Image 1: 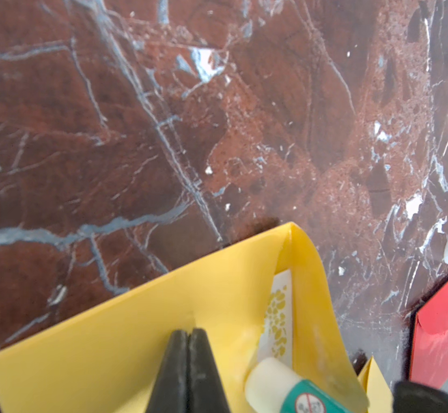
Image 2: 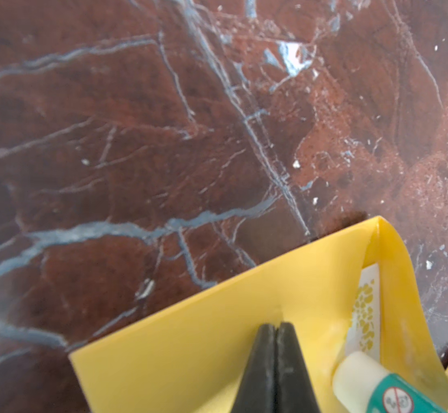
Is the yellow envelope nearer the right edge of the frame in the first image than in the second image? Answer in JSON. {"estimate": "no"}
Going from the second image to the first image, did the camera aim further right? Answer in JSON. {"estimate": "yes"}
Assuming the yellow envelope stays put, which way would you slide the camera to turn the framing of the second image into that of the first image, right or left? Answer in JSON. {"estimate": "right"}
